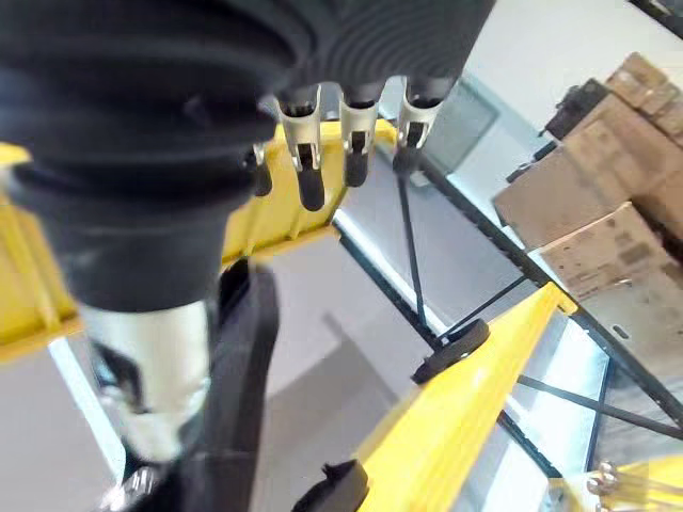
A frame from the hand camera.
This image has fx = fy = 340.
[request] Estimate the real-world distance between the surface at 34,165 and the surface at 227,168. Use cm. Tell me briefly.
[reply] Somewhere around 3.0 cm.
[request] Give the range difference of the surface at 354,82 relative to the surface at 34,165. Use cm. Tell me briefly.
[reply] 3.3 cm more distance.
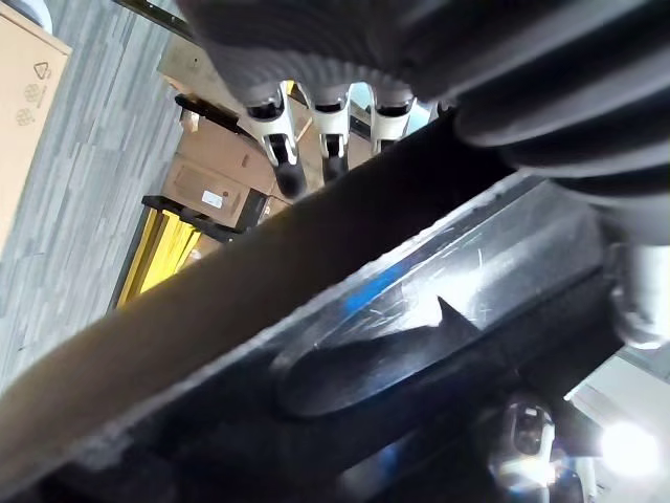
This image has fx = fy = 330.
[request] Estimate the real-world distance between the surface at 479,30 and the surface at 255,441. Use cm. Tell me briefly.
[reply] Somewhere around 18.3 cm.
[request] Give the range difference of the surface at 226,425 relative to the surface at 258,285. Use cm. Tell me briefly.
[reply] 8.4 cm more distance.
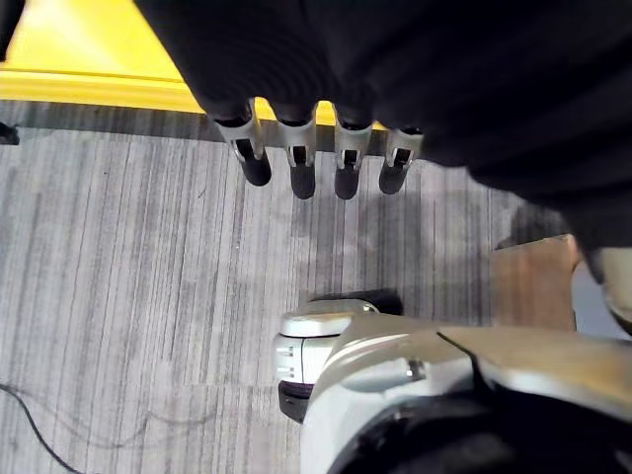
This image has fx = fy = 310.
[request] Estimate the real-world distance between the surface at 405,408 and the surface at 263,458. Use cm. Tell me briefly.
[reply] Somewhere around 53.0 cm.
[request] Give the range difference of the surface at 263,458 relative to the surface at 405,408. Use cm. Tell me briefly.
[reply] 42.0 cm more distance.
